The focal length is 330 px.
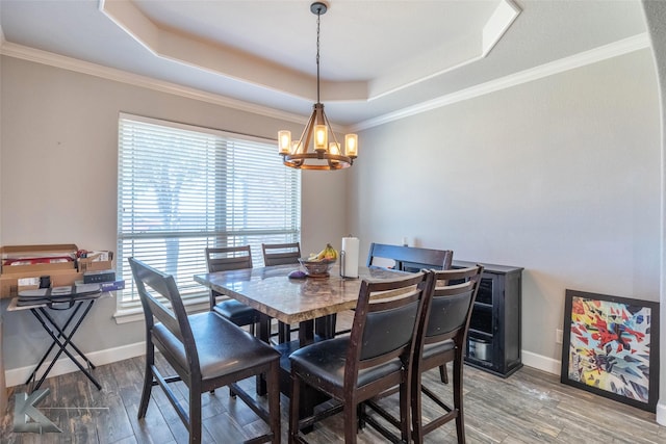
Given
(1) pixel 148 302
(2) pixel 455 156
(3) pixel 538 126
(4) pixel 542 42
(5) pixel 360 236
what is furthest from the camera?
(5) pixel 360 236

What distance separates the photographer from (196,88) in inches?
129

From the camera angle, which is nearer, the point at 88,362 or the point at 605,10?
the point at 605,10

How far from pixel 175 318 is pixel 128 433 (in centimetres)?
106

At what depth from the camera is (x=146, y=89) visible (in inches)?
120

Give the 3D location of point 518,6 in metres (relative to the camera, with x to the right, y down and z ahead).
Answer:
(1.16, -1.35, 2.05)

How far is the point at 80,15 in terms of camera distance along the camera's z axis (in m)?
2.12

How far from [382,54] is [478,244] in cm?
203

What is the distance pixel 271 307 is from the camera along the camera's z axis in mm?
1594

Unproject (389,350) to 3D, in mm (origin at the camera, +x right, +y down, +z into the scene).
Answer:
(261, 593, 1506)

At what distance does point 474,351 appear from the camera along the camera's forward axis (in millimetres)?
2891

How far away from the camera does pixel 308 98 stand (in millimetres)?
3533

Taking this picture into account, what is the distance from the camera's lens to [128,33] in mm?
2297

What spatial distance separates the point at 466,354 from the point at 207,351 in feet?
7.54

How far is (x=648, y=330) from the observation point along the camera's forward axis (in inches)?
88.7

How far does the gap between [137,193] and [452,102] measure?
325 centimetres

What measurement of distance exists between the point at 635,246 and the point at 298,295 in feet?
8.05

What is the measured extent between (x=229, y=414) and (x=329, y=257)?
4.00 feet

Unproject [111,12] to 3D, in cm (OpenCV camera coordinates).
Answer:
(-143, -135, 211)

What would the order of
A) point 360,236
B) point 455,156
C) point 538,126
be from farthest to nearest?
point 360,236, point 455,156, point 538,126

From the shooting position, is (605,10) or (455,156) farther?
(455,156)

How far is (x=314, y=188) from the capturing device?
14.4 ft
